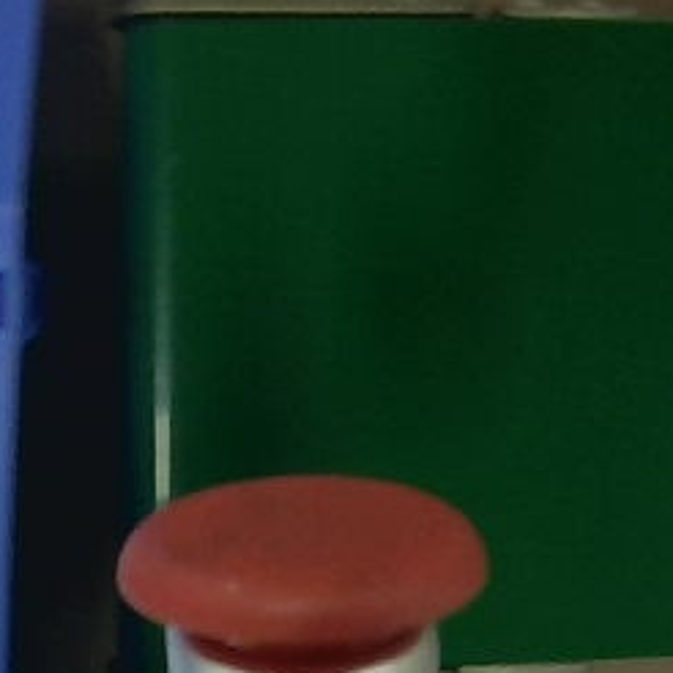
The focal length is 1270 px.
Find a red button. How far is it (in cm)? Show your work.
Pixel: (288, 570)
Endpoints: (119, 573), (485, 573)
Apparent span = 485 − 119 = 366 px
True span ≈ 3.9 cm
Depth = focal length × true span / apparent span = 1270 × 3.9 / 366 = 13.5 cm
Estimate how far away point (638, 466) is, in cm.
29.7
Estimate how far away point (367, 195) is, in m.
0.28
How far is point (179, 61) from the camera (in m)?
0.28
